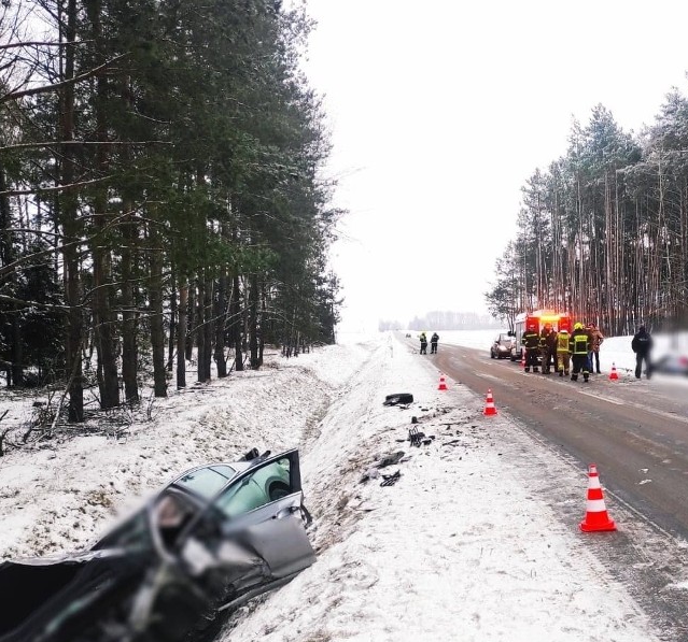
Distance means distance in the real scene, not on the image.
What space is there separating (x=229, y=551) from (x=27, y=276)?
23.4 m

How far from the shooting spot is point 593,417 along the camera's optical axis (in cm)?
1191

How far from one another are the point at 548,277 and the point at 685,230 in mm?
61733

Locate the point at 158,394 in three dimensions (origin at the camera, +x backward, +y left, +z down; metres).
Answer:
(-19.35, 5.97, 2.40)

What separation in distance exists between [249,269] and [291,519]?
8585 millimetres

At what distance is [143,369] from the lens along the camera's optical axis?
80.6 feet

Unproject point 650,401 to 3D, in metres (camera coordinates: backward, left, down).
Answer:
(-13.76, -7.53, 1.98)

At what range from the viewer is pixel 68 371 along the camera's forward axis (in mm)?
13600

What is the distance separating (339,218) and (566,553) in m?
23.3

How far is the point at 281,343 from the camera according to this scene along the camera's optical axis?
4308cm

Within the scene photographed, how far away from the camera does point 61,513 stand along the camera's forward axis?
8.40m

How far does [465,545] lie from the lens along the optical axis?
18.0 feet

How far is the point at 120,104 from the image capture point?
41.8 ft

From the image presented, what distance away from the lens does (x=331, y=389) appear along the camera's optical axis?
2856 cm

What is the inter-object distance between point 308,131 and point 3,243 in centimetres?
1339

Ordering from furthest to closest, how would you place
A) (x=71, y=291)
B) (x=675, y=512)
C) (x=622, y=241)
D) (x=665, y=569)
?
(x=622, y=241) → (x=71, y=291) → (x=675, y=512) → (x=665, y=569)

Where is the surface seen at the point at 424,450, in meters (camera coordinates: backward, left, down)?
(-9.71, -1.37, 2.19)

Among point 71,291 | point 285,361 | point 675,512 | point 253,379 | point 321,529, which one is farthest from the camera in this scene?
point 285,361

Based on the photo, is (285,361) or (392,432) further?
(285,361)

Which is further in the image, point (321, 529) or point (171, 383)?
point (171, 383)

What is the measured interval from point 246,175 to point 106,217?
11.4 ft

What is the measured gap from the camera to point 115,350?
52.4 feet

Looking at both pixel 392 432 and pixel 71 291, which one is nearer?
pixel 392 432
